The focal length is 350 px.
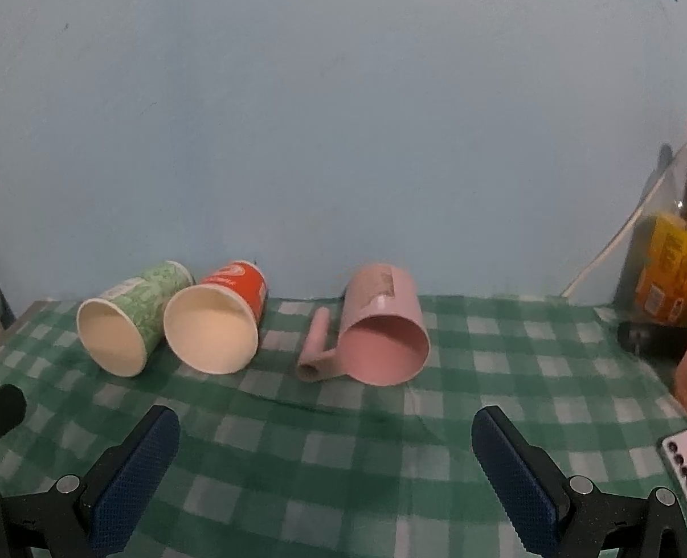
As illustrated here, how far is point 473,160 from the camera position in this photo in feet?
1.073

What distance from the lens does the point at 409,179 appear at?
0.342 m

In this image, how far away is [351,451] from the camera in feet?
0.750

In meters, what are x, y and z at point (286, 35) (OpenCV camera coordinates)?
(-0.051, -0.235, 0.276)

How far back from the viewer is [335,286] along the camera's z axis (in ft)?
1.320

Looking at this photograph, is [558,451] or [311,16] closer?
[558,451]

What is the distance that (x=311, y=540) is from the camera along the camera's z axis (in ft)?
0.551

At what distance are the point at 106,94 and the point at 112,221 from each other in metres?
0.162

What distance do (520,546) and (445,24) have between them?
16.66 inches

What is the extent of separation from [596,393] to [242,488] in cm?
31.6

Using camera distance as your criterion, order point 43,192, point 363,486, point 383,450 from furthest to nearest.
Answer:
point 43,192, point 383,450, point 363,486

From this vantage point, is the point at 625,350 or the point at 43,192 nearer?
the point at 625,350

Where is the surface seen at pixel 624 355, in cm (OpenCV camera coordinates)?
(31.8, 7.5, 29.6)

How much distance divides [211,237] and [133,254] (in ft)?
0.385

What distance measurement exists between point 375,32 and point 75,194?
15.76 inches

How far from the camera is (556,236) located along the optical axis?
356 mm

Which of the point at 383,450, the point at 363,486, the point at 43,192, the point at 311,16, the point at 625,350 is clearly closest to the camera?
the point at 363,486

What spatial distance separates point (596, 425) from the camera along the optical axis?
8.88 inches

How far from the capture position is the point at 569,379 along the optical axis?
0.912ft

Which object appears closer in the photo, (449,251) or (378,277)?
(378,277)

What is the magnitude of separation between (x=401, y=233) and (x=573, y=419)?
25.0 centimetres

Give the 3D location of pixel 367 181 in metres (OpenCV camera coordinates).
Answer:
(0.024, -0.098, 0.345)

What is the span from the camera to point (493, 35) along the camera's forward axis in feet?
0.856
